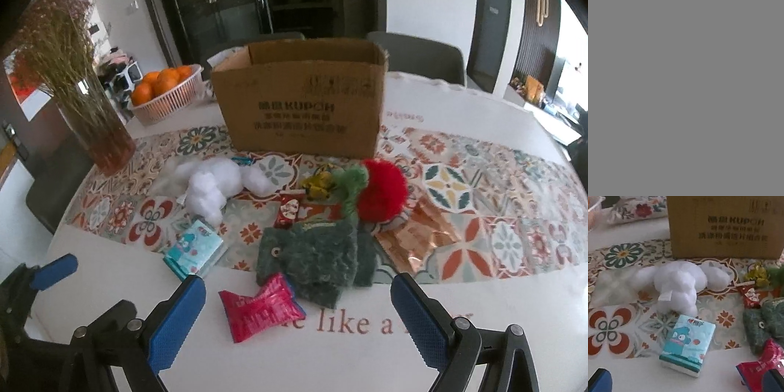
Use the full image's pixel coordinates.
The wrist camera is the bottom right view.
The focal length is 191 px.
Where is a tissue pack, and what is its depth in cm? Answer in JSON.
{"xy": [688, 344], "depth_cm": 23.5}
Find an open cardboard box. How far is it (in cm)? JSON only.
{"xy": [726, 224], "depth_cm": 30.3}
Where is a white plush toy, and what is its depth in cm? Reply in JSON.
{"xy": [676, 286], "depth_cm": 25.1}
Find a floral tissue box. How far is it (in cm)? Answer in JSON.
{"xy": [639, 202], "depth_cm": 45.5}
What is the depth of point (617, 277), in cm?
35.3
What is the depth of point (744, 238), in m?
0.327
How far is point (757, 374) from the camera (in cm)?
21.1
